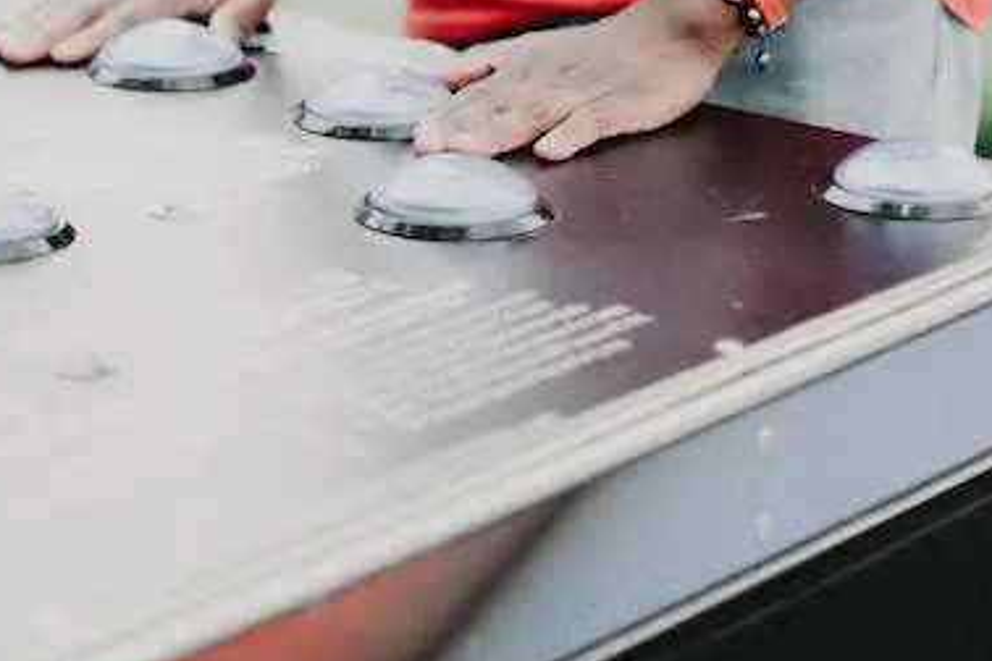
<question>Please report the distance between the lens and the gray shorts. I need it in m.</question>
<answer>The depth is 2.21 m.</answer>
